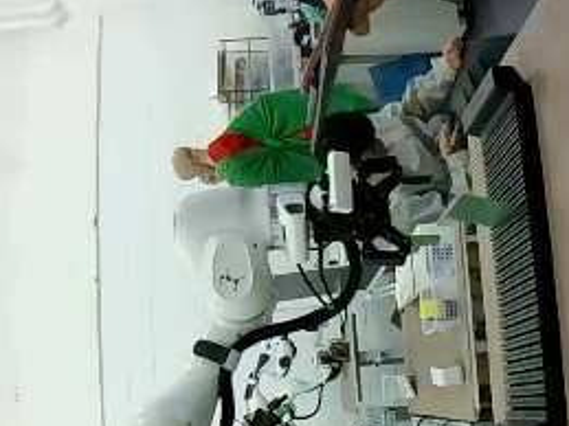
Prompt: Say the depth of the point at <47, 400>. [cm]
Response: Approx. 524.3 cm.

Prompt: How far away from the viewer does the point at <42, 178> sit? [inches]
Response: Approx. 220.6 in.

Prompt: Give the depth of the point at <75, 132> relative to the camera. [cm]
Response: Approx. 570.4 cm.

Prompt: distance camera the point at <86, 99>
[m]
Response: Approx. 5.766 m.

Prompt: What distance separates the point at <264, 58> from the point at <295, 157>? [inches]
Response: Approx. 83.9 in.

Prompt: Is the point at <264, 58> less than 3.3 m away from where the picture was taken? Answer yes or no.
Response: No.

